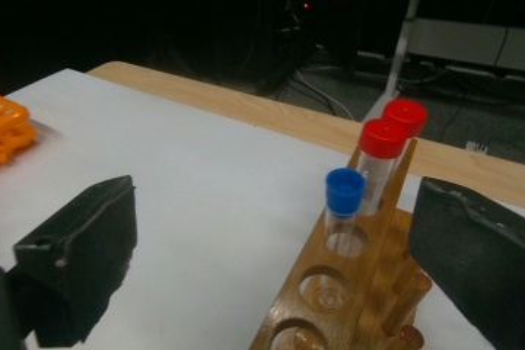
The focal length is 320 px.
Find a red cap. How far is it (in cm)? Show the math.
Location: (382, 137)
Opposite edges: (362, 131), (403, 147)
Apparent size = sqrt((403 - 362)^2 + (147 - 131)^2) = 44 px
True size: about 2.0 cm
Depth = focal length * true size / apparent size = 320 * 2.0 / 44 = 14.5 cm
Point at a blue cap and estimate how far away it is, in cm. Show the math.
Location: (344, 178)
Opposite edges: (345, 168), (345, 215)
Apparent size = 215 - 168 = 47 px
True size: about 2.0 cm
Depth = focal length * true size / apparent size = 320 * 2.0 / 47 = 13.6 cm
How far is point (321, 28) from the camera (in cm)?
189.0
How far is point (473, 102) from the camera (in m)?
1.540
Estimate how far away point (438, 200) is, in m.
0.076
